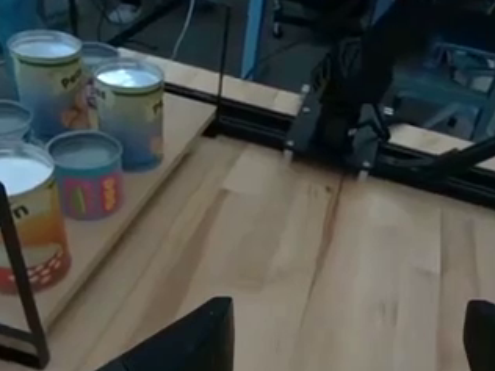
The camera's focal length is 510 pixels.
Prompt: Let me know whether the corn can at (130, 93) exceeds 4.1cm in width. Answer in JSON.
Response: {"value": true}

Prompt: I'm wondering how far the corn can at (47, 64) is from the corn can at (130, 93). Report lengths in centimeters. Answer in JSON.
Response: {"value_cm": 9.7}

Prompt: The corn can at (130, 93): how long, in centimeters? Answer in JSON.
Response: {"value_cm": 11.0}

